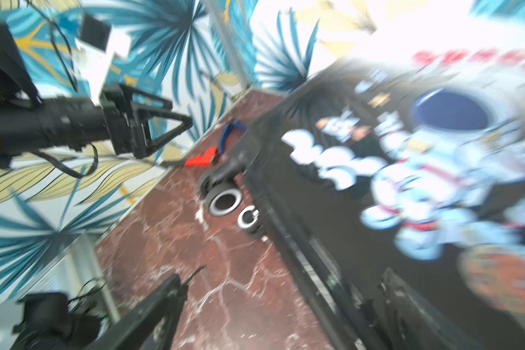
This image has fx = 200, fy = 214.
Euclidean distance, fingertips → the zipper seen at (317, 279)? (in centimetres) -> 8.1
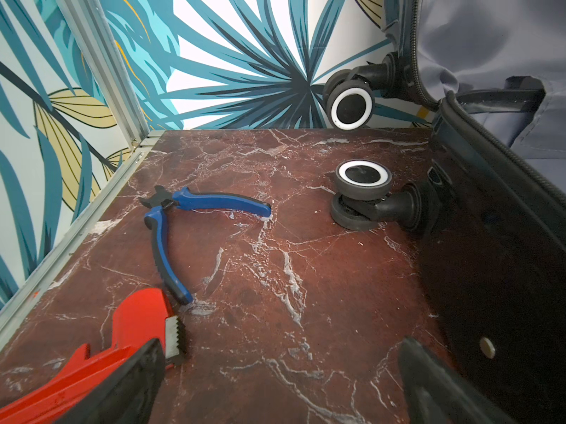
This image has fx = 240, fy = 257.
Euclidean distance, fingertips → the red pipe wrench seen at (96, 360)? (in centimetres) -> 14.1
